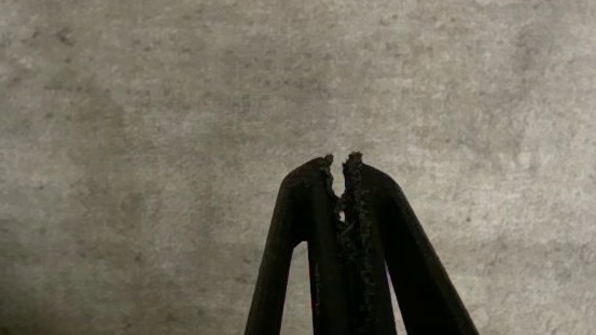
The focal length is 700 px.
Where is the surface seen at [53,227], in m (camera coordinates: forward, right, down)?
(0.461, -0.163, 0.039)

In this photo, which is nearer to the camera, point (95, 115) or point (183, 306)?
point (95, 115)

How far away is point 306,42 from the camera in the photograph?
435mm

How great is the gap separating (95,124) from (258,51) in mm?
112

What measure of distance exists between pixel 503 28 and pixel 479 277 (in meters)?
0.17

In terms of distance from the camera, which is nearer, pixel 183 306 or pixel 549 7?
pixel 549 7

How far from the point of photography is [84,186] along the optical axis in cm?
45.4

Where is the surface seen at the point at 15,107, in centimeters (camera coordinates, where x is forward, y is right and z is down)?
(43.8, -17.7, -3.8)

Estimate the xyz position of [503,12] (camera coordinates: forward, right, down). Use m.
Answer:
(0.435, 0.123, -0.093)

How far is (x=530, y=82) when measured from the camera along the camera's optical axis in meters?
0.45

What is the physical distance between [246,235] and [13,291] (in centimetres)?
16.5

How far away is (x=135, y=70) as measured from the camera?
1.428 ft

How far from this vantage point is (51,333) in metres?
0.48

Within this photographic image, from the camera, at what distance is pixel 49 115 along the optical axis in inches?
17.34

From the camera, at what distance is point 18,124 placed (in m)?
0.44

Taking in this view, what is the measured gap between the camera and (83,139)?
446 millimetres

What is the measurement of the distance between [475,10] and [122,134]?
9.06 inches

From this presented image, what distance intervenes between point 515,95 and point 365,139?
0.10 meters

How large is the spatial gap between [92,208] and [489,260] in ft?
0.88

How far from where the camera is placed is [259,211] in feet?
1.52
